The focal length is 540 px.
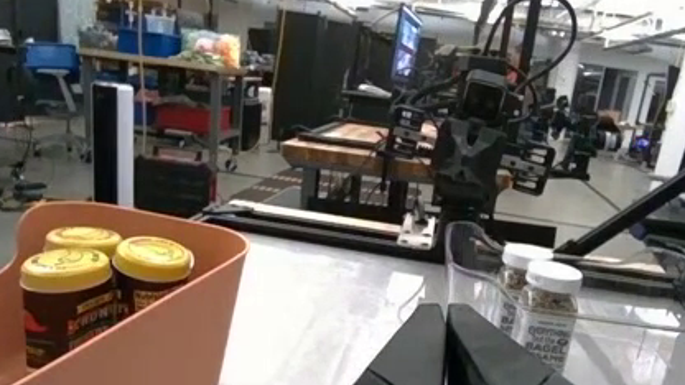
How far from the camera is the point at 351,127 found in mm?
2271

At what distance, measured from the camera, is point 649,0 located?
13.539 feet

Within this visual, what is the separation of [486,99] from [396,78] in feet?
8.654

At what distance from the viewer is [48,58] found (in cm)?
480.0

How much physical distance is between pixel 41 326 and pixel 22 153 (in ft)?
16.495

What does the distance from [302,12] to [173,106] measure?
60.88 inches

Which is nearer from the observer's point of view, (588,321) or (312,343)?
(588,321)

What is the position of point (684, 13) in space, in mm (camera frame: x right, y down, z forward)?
(2692, -1415, 4045)

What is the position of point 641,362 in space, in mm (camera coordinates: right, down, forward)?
(239, 136, 394)

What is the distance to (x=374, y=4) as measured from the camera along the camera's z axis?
4.868 metres

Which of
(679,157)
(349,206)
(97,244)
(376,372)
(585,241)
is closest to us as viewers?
(376,372)

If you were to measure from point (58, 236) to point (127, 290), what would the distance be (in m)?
0.073

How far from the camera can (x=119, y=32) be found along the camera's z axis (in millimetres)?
4842

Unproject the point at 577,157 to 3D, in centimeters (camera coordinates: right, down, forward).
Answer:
(78.8, -12.0, 173.3)

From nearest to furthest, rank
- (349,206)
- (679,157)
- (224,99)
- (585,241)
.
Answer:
(585,241) → (349,206) → (679,157) → (224,99)

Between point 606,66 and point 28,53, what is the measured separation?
4.683m

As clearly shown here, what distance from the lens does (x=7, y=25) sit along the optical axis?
4329 mm

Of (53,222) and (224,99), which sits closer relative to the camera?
(53,222)

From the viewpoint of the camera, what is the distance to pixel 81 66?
5142 millimetres

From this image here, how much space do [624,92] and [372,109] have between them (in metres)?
2.500

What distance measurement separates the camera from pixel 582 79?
440.5cm

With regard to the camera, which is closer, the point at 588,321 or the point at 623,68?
the point at 588,321

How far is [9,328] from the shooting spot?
16.12 inches
